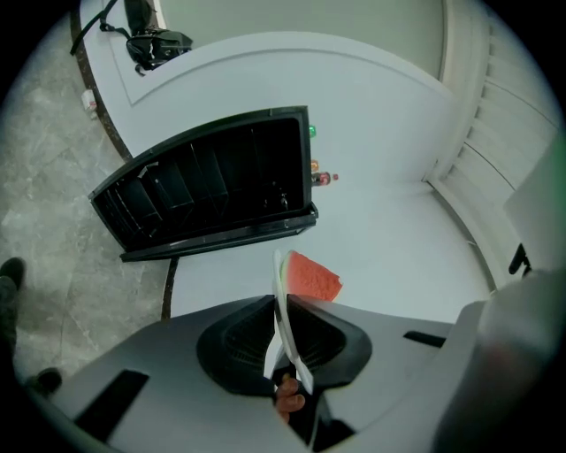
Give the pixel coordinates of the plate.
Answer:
(284, 327)

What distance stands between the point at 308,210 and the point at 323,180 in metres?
0.161

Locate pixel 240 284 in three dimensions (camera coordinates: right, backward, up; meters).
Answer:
(-0.271, -0.769, -0.353)

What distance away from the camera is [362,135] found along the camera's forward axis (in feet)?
2.265

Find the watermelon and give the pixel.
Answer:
(312, 276)

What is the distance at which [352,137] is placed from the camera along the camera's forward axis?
2.271ft

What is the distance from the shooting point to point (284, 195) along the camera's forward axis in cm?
56.3

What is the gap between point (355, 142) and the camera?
720mm

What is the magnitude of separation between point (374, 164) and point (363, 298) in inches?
37.43

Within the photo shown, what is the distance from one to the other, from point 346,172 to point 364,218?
37.2 cm

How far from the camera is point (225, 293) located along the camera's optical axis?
29.22 inches

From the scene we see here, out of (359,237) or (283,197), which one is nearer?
(283,197)

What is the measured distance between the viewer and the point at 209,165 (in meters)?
0.614

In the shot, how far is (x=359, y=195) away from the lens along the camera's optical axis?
3.434 feet

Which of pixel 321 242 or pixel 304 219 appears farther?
pixel 321 242

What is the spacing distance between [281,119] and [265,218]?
356 mm

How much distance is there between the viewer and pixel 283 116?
0.332 meters

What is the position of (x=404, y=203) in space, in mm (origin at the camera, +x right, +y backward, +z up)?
(1121, -990, 219)
